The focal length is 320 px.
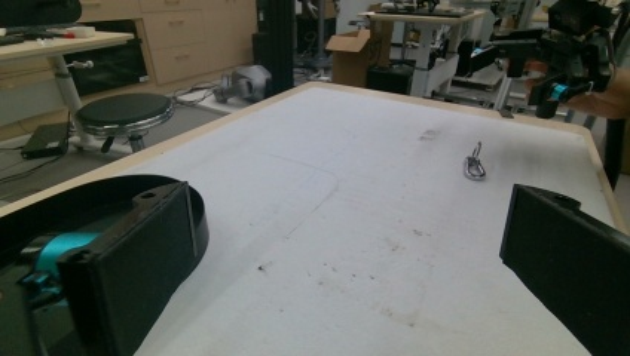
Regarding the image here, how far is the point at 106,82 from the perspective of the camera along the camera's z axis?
2.404 m

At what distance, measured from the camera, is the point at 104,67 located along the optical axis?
2346 mm

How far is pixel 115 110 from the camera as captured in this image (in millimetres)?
1110

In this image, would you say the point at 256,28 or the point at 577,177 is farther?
the point at 256,28

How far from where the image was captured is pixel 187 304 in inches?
9.08

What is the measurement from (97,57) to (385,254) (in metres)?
2.731

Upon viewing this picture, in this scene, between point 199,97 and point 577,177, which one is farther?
point 199,97

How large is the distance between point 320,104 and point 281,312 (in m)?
0.455

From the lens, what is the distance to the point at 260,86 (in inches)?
93.47

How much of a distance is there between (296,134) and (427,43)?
5.761 ft

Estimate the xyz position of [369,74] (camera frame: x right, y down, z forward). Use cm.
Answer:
(38.0, -72.3, 226.5)

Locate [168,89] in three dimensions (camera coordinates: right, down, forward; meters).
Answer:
(-1.252, -0.752, 2.745)

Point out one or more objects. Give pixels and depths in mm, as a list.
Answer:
- carabiner [473,163]: 405 mm

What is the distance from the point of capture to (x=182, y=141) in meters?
0.517

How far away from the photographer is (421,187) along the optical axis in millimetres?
369

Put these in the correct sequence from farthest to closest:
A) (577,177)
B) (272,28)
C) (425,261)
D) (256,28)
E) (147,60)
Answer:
(256,28) → (147,60) → (272,28) → (577,177) → (425,261)

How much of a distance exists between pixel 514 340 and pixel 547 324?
1.23 inches

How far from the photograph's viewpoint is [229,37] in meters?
3.074
